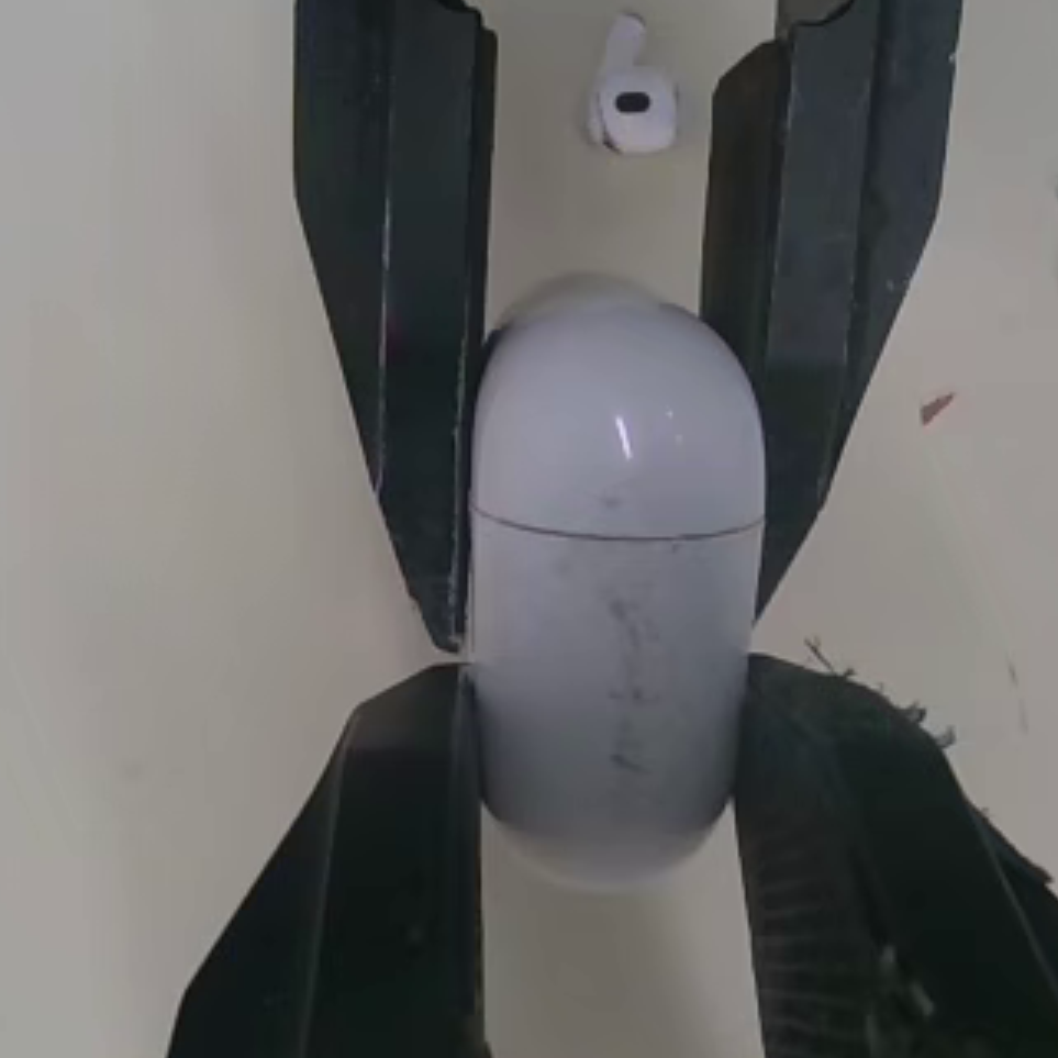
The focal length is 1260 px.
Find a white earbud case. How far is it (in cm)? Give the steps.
Position in the image: (617, 578)
Edge pixels: (600, 878), (626, 288)
Apparent size = √((626 − 600)² + (878 − 288)²) = 591 px
True size ≈ 4.1 cm
Depth = focal length × true size ÷ apparent size = 1260 × 4.1 ÷ 591 = 8.7 cm
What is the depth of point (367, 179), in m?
0.10
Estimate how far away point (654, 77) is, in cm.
23.5
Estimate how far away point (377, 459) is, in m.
0.10
